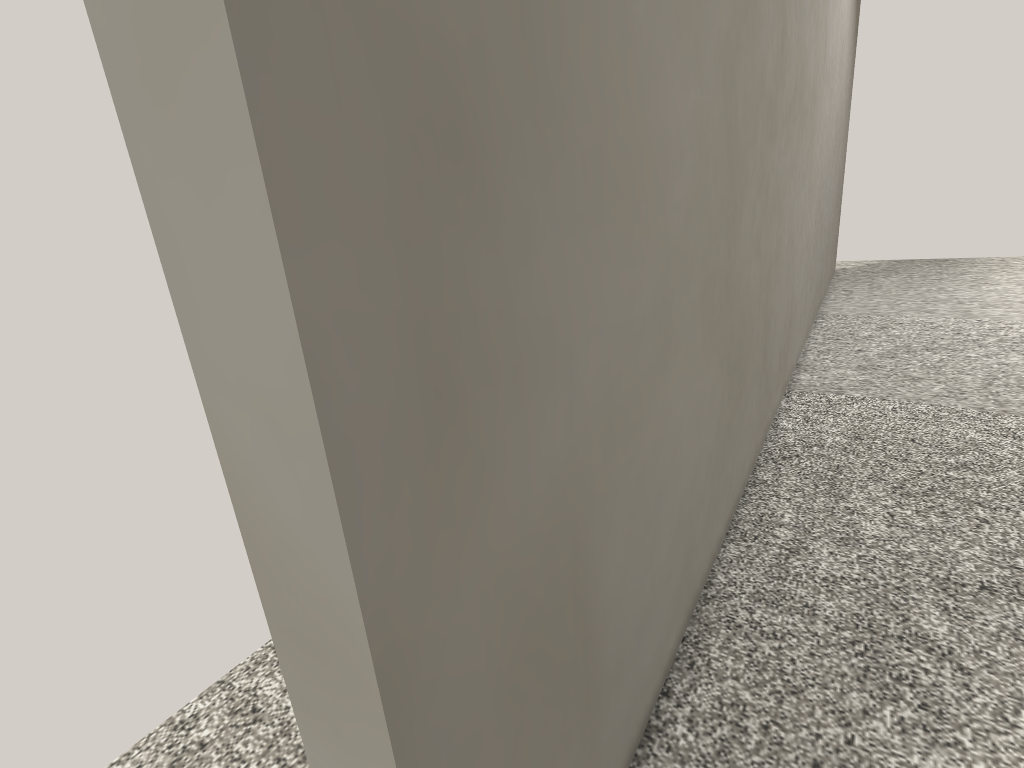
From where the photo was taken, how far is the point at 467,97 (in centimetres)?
29.8

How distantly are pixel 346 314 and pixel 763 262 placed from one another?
1.195 m

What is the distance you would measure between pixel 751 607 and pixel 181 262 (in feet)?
3.280

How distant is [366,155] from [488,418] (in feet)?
0.561

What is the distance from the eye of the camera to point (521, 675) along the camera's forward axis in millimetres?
417

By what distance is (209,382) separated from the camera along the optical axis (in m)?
0.278

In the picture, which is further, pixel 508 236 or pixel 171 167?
pixel 508 236

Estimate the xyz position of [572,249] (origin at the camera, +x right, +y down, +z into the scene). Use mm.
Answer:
(48, -107, 421)

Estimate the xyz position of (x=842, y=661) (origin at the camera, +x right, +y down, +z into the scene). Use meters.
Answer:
(0.506, 0.425, 0.811)

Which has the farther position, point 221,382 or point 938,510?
point 938,510

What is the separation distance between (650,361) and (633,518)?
0.596 ft

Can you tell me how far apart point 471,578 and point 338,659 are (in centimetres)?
9.0

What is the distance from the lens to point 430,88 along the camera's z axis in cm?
27.3

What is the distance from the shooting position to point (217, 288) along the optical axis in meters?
0.245

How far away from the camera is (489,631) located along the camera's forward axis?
371 mm

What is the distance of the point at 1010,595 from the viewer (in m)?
0.903

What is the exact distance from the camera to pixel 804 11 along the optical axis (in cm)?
138.7

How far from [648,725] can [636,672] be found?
0.131 meters

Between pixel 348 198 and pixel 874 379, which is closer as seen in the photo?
pixel 348 198

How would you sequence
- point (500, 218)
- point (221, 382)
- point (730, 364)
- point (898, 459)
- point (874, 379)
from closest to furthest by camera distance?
point (221, 382), point (500, 218), point (730, 364), point (898, 459), point (874, 379)

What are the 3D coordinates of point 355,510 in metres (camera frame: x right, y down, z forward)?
(-0.076, 0.061, 0.257)

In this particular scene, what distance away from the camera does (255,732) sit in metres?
0.790

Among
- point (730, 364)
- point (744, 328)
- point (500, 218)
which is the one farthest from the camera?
point (744, 328)
